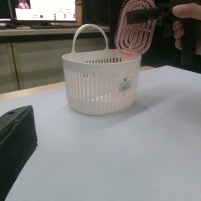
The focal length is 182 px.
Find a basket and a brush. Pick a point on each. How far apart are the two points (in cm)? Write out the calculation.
Basket: at (101, 88), depth ≈ 31.4 cm
Brush: at (135, 34), depth ≈ 35.1 cm
Offset across the image ≈ 12.4 cm
Depth offset = 35.1 − 31.4 = 3.7 cm
Distance = √(offset across the image² + depth offset²) = √(12.4² + 3.7²) = 12.9 cm
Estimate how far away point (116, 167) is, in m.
0.227
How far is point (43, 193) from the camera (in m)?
0.191
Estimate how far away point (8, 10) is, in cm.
152.3
